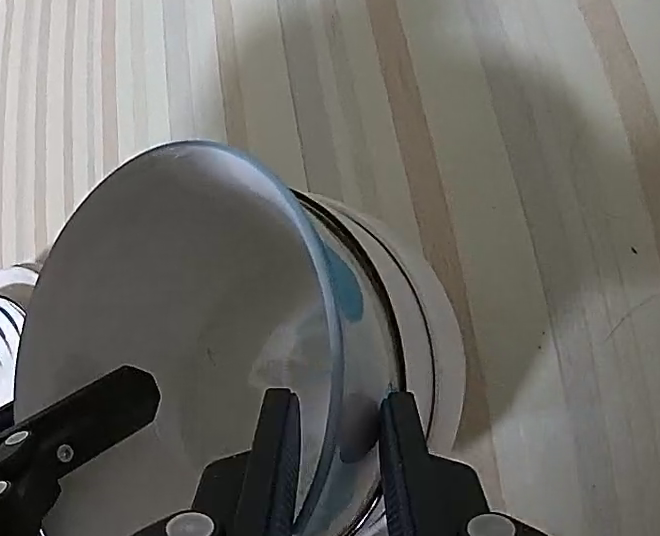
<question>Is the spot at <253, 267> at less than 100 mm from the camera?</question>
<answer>no</answer>
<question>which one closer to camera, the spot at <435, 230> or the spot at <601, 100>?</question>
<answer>spot at <601, 100></answer>
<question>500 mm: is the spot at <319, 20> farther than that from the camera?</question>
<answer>no</answer>
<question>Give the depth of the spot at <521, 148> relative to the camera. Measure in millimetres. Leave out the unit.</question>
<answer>209</answer>
